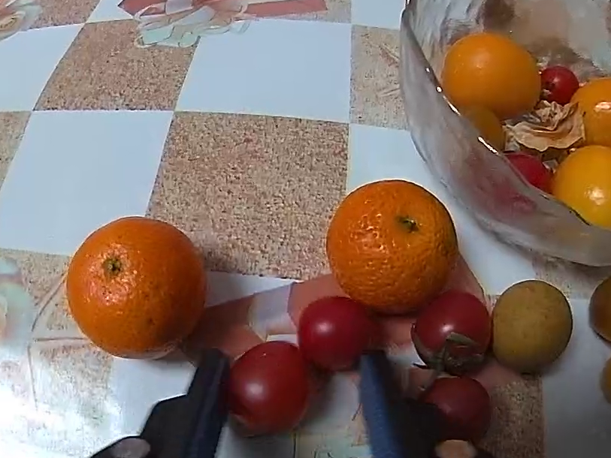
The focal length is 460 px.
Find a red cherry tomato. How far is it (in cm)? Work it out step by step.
Pixel: (267, 384)
Edges: (234, 421), (307, 358)
Span in the image = sqrt((307 - 234)**2 + (421 - 358)**2) = 96 px
True span ~ 2.5 cm
Distance = focal length * true span / span in the image = 460 * 2.5 / 96 = 12.0 cm
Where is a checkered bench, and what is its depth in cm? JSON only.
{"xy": [214, 150], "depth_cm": 16.1}
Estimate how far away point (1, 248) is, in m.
0.14
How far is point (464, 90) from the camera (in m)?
0.15
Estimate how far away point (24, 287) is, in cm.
13.7
